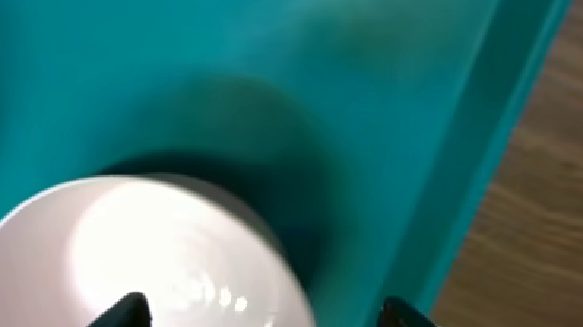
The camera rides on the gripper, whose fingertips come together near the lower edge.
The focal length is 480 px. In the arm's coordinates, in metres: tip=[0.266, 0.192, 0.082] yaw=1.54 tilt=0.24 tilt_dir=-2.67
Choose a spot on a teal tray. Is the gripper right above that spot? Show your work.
Teal tray: at (292, 59)
Where the gripper would land: (290, 185)
Offset right in the picture ≈ 0.001 m
Offset up in the picture ≈ 0.048 m
Picture right, in the arm's axes = (cos(yaw), sin(yaw)) = (cos(1.54), sin(1.54)) = (0.031, 1.000)
Picture up, in the arm's axes = (-sin(yaw), cos(yaw)) = (-1.000, 0.031)
Move = offset right · picture right + offset up · picture up = 0.001 · (0.031, 1.000) + 0.048 · (-1.000, 0.031) = (-0.048, 0.002) m
New position = tip + move = (0.266, 0.192) + (-0.048, 0.002) = (0.218, 0.194) m
Length of the move = √((-0.048)² + 0.002²) = 0.048 m
Lined up (within 0.02 m)? 0.048 ≥ 0.02, so no
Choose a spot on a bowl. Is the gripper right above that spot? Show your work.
Bowl: at (111, 237)
Where the gripper would land: (290, 185)
Offset right in the picture ≈ -0.070 m
Offset up in the picture ≈ -0.022 m
Picture right, in the arm's axes = (cos(yaw), sin(yaw)) = (cos(1.54), sin(1.54)) = (0.031, 1.000)
Picture up, in the arm's axes = (-sin(yaw), cos(yaw)) = (-1.000, 0.031)
Move = offset right · picture right + offset up · picture up = -0.070 · (0.031, 1.000) + (-0.022) · (-1.000, 0.031) = (0.020, -0.071) m
New position = tip + move = (0.266, 0.192) + (0.020, -0.071) = (0.286, 0.121) m
Length of the move = √(0.020² + (-0.071)²) = 0.074 m
Lined up (within 0.02 m)? 0.074 ≥ 0.02, so no
